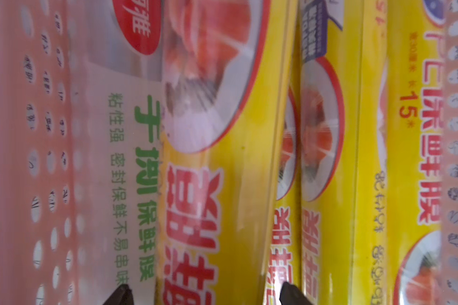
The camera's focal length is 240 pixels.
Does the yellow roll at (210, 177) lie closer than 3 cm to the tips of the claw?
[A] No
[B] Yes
A
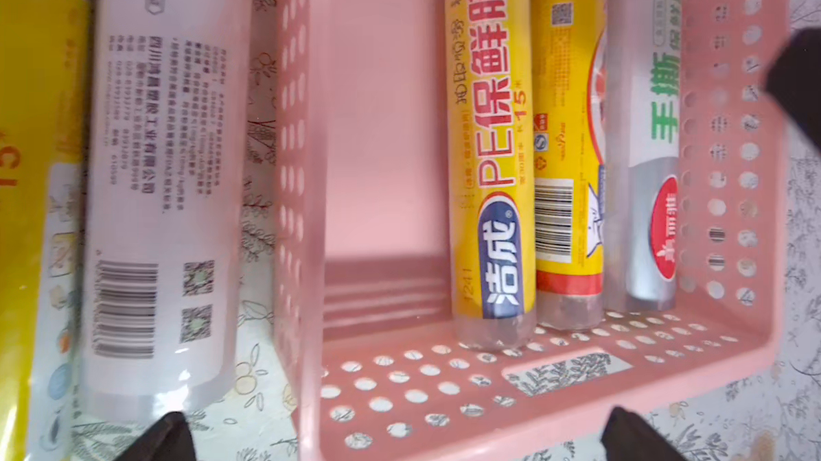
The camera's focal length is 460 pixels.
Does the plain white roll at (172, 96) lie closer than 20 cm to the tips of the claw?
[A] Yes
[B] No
A
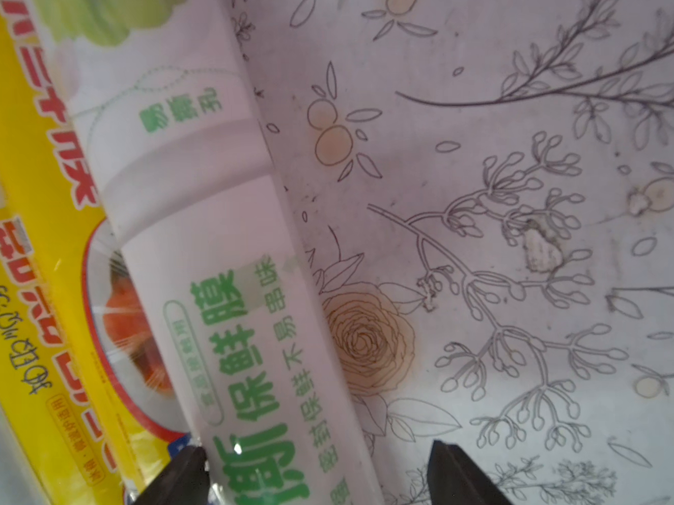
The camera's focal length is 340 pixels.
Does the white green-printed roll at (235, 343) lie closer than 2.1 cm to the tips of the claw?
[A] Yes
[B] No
B
